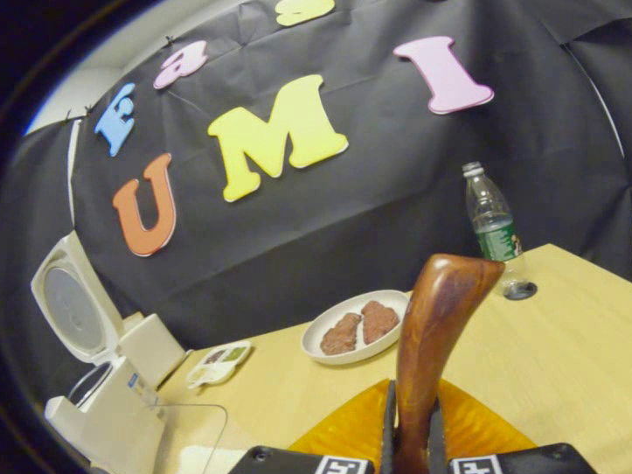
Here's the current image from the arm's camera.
The depth of pixel (583,389) is 114 mm.
Measured from the camera, the pale wooden table at (615,371) sits behind the dark brown wooden spoon at (429,335) by 25 mm.
Of pixel (363,63) and pixel (614,372), the more distant from the viewpoint is pixel (363,63).
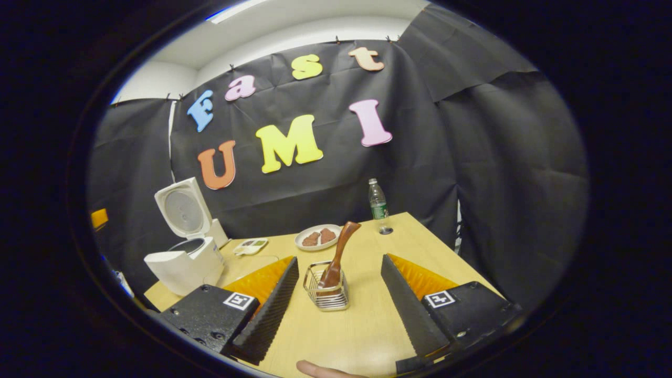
The depth of the small sauce dish at (251,245) is 682 mm.
Of the wooden spoon at (338,252) and pixel (346,81), the more distant from the viewpoint is pixel (346,81).
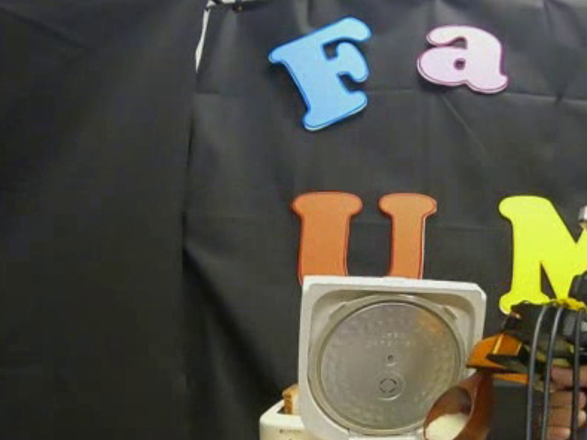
The depth of pixel (397,323) is 539 mm.
Of pixel (407,269) and pixel (345,30), the more distant from the viewpoint is pixel (345,30).
